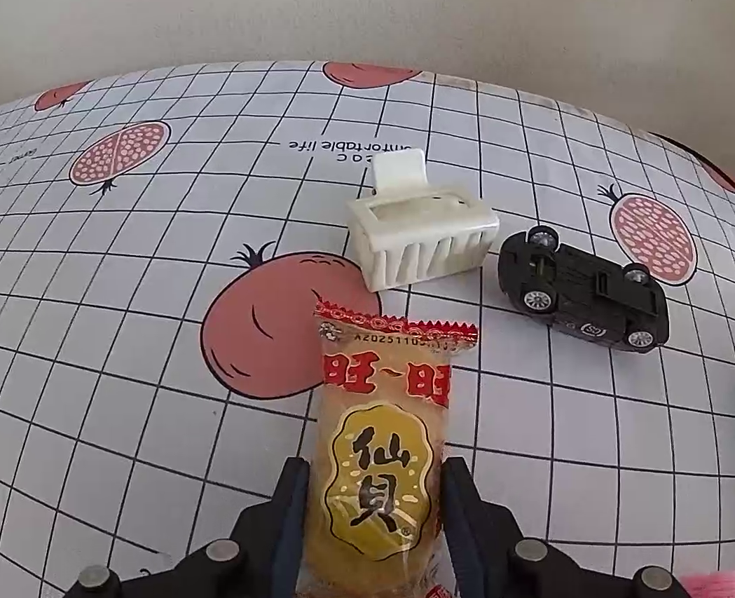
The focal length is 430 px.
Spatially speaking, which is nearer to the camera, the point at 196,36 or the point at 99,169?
the point at 99,169

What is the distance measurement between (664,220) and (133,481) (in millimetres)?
297

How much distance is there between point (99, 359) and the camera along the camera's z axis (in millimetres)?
152

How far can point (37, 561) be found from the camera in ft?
0.339

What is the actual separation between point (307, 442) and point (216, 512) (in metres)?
0.040

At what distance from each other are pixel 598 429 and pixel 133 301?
198mm

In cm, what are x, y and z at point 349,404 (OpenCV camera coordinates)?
(-0.5, 2.7, 10.7)

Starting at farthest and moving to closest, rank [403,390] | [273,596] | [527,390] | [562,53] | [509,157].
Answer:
1. [562,53]
2. [509,157]
3. [527,390]
4. [403,390]
5. [273,596]

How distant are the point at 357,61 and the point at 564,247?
0.951 feet

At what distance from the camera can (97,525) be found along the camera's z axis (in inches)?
4.54

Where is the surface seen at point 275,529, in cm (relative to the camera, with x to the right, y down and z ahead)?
(-2.0, 4.9, 8.1)

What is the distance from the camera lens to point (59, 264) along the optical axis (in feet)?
0.596

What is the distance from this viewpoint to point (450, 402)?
14.6 cm

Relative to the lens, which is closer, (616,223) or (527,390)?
(527,390)

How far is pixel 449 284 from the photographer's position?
17.5cm

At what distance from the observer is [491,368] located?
0.506 feet

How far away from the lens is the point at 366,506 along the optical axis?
0.307 ft

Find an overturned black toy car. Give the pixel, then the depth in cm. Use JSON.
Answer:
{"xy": [584, 293], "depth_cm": 14.6}

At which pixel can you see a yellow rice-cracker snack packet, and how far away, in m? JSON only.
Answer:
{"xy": [384, 412], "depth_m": 0.107}
